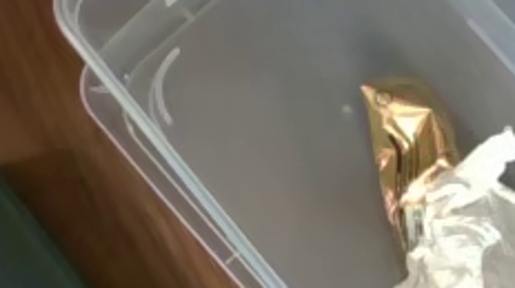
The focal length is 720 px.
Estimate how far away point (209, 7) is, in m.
0.366
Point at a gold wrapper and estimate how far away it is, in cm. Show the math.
Location: (411, 129)
Edge pixels: (378, 168), (456, 152)
Size in the image = sqrt((456 - 378)^2 + (168 - 152)^2) = 80 px
Physical size: about 3.9 cm
Distance = focal length * physical size / size in the image = 720 * 3.9 / 80 = 35.1 cm
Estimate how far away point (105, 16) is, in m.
0.296
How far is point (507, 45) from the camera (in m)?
0.371
